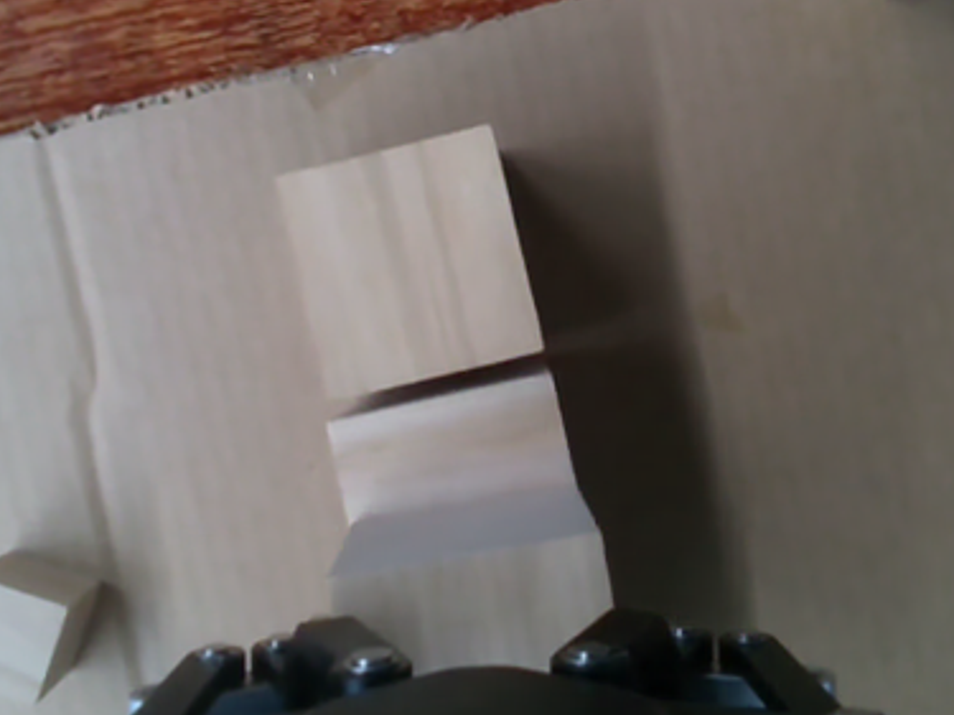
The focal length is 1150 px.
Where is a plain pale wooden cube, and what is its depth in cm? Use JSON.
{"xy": [26, 601], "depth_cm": 32.6}
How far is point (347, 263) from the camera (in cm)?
29.4
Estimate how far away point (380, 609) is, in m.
0.239
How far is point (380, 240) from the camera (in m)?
0.294
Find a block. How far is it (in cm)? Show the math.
Position in the image: (400, 227)
Edge pixels: (383, 153), (437, 375)
Size in pixels = sqrt((437 - 383)**2 + (375 - 153)**2) = 228 px
Actual size ~ 5.9 cm
Depth = focal length * actual size / size in pixels = 1150 * 5.9 / 228 = 29.8 cm
